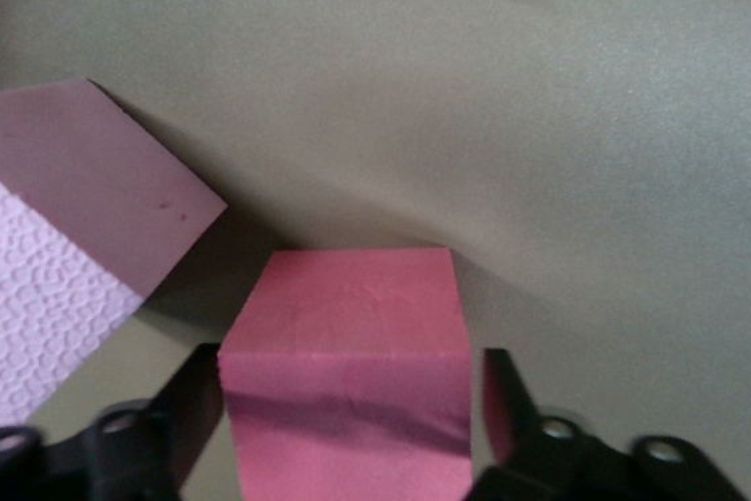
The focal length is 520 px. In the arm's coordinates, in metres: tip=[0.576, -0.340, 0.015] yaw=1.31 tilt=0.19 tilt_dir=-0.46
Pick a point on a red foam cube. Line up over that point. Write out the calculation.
Red foam cube: pixel (346, 354)
Going straight down, the gripper lands at: (353, 381)
Offset right in the image ≈ 0.004 m
Offset up in the image ≈ 0.035 m
Image right, in the arm's axes = (cos(yaw), sin(yaw)) = (cos(1.31), sin(1.31)) = (0.258, 0.966)
Image up, in the arm's axes = (-sin(yaw), cos(yaw)) = (-0.966, 0.258)
Move = offset right × image right + offset up × image up = 0.004 × (0.258, 0.966) + 0.035 × (-0.966, 0.258) = (-0.033, 0.013) m
New position = tip + move = (0.576, -0.340) + (-0.033, 0.013) = (0.543, -0.327) m
Length of the move = √((-0.033)² + 0.013²) = 0.035 m
Lined up already (within 0.02 m)? 0.035 ≥ 0.02, so no
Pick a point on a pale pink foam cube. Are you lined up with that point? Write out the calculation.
Pale pink foam cube: pixel (48, 259)
Going straight down, the gripper lands at: (353, 381)
Offset right in the image ≈ -0.060 m
Offset up in the image ≈ 0.061 m
Image right, in the arm's axes = (cos(yaw), sin(yaw)) = (cos(1.31), sin(1.31)) = (0.258, 0.966)
Image up, in the arm's axes = (-sin(yaw), cos(yaw)) = (-0.966, 0.258)
Move = offset right × image right + offset up × image up = -0.060 × (0.258, 0.966) + 0.061 × (-0.966, 0.258) = (-0.074, -0.042) m
New position = tip + move = (0.576, -0.340) + (-0.074, -0.042) = (0.502, -0.382) m
Length of the move = √((-0.074)² + (-0.042)²) = 0.085 m
Lined up (within 0.02 m)? 0.085 ≥ 0.02, so no
